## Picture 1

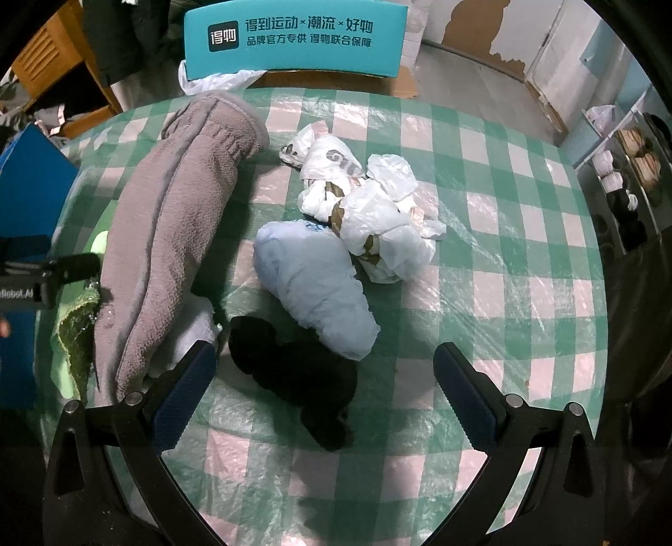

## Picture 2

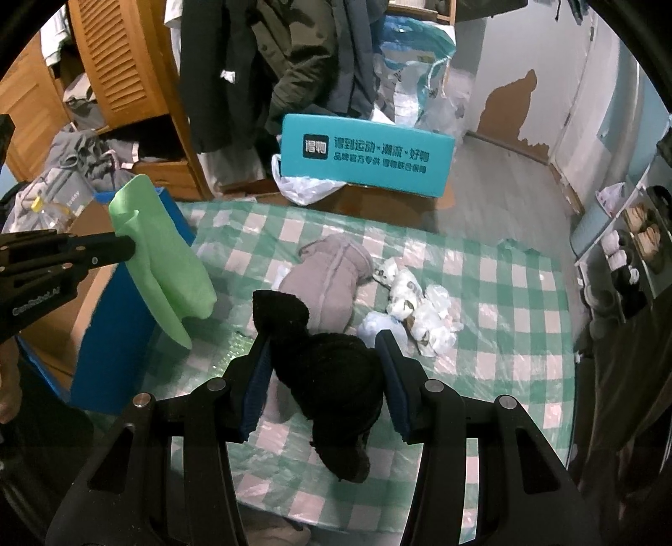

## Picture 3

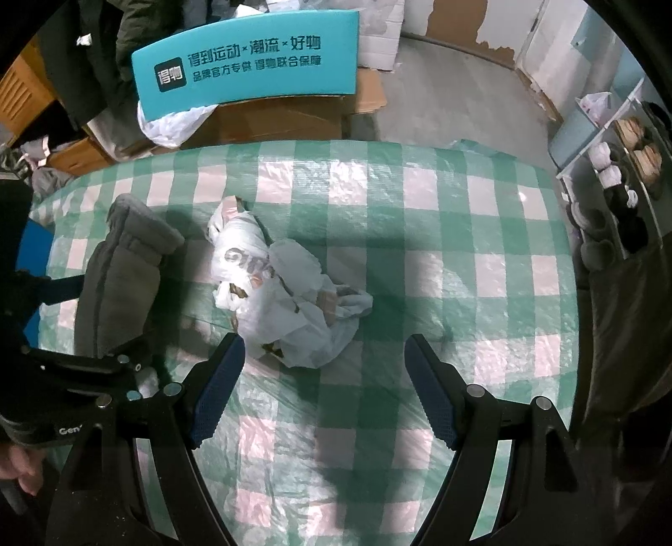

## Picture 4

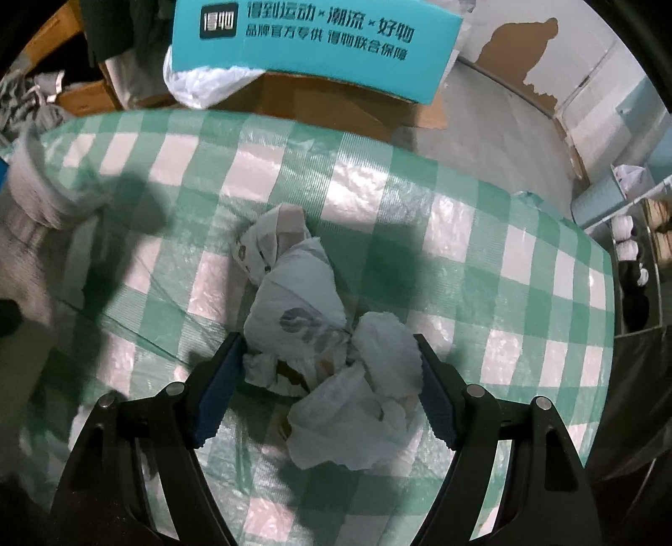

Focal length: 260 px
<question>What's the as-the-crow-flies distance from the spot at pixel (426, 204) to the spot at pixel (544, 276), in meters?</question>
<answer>0.110 metres</answer>
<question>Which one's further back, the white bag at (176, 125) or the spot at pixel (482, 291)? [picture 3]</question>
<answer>the white bag at (176, 125)</answer>
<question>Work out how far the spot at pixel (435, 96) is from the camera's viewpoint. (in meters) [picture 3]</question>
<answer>0.732 metres</answer>
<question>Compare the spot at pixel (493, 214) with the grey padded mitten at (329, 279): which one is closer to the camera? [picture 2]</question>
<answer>the grey padded mitten at (329, 279)</answer>
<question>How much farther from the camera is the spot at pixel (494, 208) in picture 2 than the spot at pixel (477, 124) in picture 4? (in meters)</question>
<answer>0.206 metres</answer>
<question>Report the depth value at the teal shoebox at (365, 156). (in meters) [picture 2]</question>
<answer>0.463 metres</answer>
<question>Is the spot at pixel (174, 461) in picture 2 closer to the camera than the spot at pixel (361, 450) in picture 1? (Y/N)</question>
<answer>N</answer>
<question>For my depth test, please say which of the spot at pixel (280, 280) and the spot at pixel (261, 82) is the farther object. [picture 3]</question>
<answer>the spot at pixel (261, 82)</answer>
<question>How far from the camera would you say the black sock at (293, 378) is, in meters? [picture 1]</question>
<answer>0.126 metres</answer>
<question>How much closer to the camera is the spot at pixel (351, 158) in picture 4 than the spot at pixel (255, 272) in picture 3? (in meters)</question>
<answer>0.023 metres</answer>
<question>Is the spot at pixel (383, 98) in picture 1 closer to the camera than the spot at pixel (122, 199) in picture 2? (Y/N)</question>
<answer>N</answer>
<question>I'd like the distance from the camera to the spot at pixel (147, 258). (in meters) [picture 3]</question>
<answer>0.147 metres</answer>
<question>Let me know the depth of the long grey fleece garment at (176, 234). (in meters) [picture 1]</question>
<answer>0.114 metres</answer>
